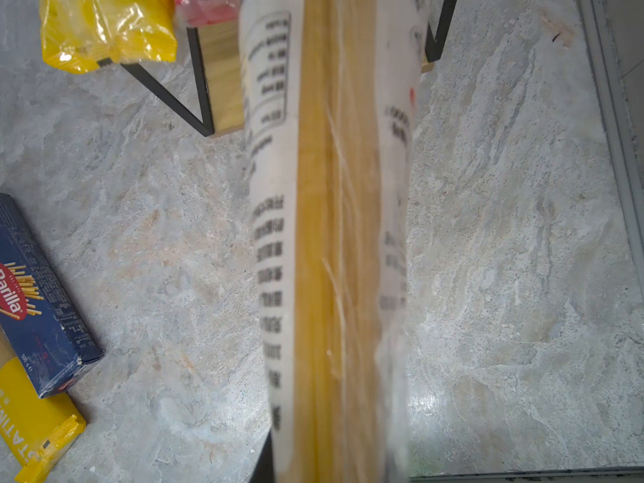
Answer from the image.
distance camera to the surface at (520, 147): 308 mm
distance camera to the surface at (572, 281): 294 mm
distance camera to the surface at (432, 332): 310 mm
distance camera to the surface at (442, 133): 329 mm
